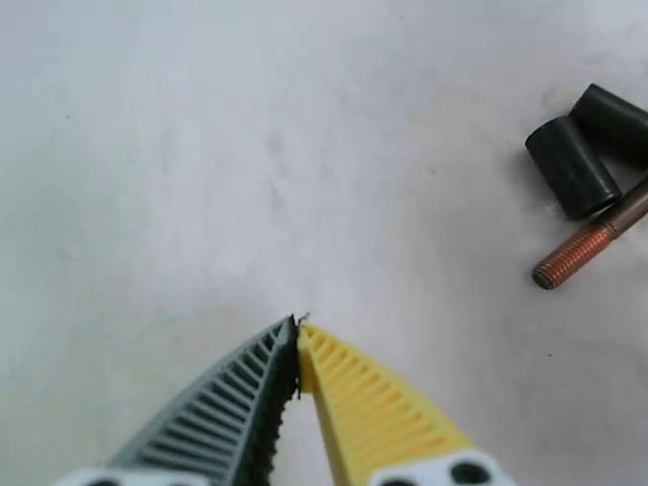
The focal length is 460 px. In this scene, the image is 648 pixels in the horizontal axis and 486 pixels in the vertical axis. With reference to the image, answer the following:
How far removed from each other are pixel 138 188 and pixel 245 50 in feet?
0.27

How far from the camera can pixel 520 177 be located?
0.18 meters

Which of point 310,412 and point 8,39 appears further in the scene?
point 8,39

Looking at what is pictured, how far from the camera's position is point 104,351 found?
0.18 meters

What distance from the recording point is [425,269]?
0.17 meters

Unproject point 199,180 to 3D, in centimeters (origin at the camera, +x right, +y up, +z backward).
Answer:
(-5.6, 2.9, -20.2)

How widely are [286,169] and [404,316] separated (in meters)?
0.08

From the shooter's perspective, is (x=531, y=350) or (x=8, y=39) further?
(x=8, y=39)

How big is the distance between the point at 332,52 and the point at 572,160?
113 millimetres

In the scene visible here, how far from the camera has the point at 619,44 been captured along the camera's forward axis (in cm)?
19.5

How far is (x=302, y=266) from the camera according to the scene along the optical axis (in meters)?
0.18

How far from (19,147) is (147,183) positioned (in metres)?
0.07

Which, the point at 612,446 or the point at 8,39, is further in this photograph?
the point at 8,39

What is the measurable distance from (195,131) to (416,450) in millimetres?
172

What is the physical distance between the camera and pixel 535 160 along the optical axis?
0.18m

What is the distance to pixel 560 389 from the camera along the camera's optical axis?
0.523ft

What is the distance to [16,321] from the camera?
18.9cm

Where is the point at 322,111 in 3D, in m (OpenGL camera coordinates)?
(-0.002, 0.060, -0.204)

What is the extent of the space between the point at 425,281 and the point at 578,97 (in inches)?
4.00

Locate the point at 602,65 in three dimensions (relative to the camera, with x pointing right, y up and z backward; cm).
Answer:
(11.7, 7.6, -19.3)

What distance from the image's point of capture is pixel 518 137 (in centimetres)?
18.7
